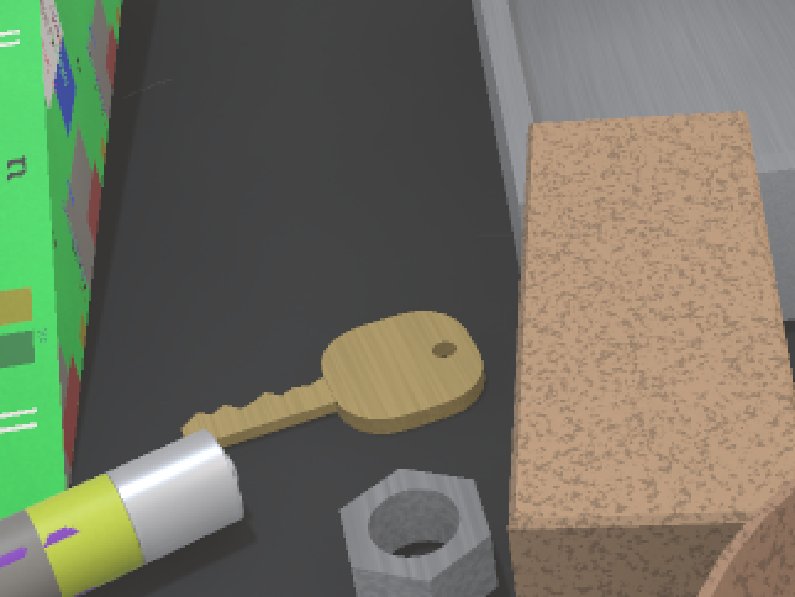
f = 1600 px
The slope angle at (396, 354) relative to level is 0 deg.
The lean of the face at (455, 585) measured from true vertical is 0 deg.
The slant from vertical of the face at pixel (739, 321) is 90 deg.
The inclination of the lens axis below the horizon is 37 deg.
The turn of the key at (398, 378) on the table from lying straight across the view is 18 deg.
